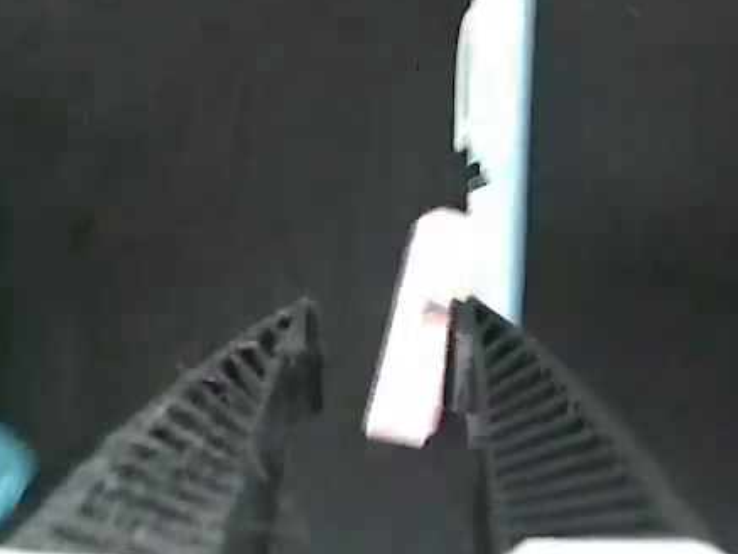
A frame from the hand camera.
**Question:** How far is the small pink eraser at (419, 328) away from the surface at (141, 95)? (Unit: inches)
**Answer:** approx 4.3 in

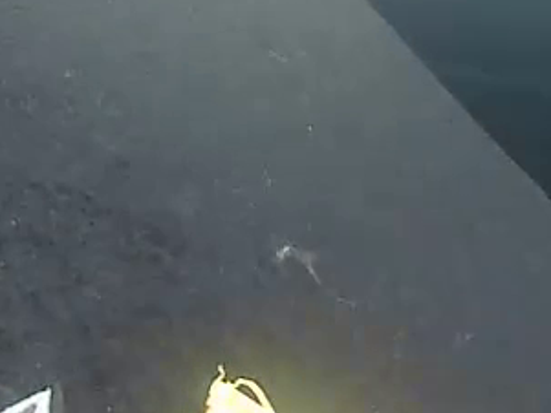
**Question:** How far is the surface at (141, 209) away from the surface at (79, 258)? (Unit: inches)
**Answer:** approx 1.4 in

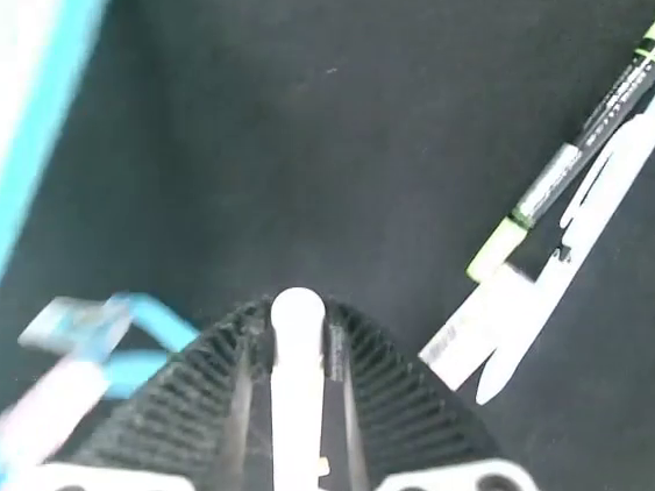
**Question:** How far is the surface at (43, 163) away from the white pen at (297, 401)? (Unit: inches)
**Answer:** approx 6.1 in

